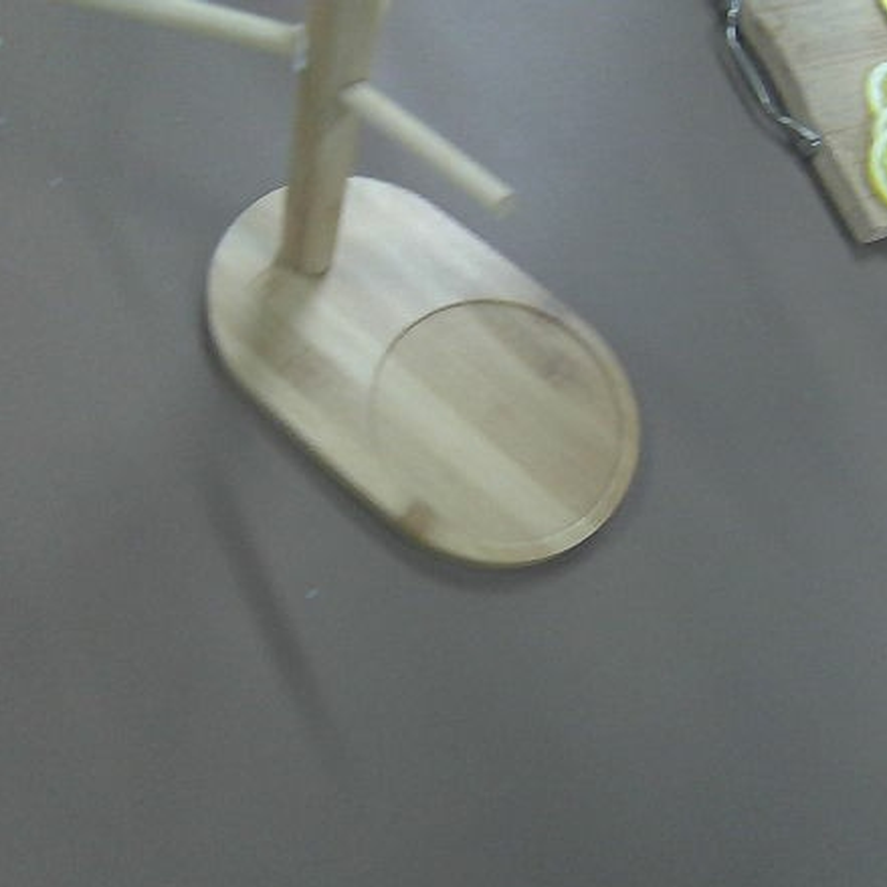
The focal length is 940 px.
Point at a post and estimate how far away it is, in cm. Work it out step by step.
Pixel: (322, 190)
Opposite edges: (293, 130), (355, 139)
Apparent span = sqrt((355 - 293)**2 + (139 - 130)**2) = 63 px
Real span ~ 2.4 cm
Depth = focal length * real span / apparent span = 940 * 2.4 / 63 = 35.8 cm
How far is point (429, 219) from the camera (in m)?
0.458
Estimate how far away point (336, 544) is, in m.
0.401
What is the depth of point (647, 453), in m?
0.458
